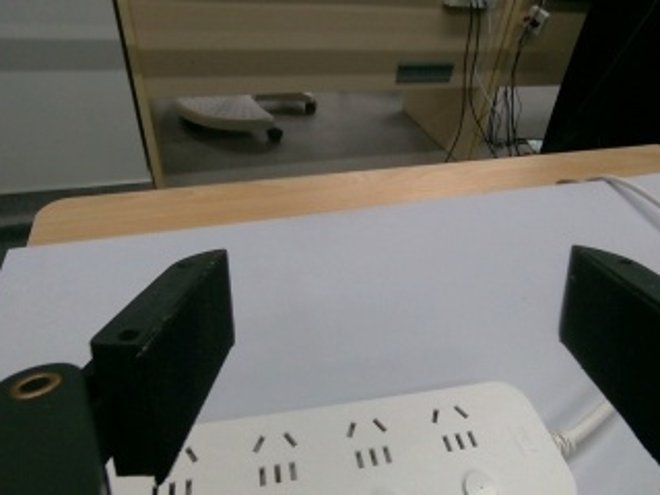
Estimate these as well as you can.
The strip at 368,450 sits 0.199 m from the camera.
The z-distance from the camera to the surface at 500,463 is 0.198 m.
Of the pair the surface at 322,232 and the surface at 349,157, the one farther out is the surface at 349,157.
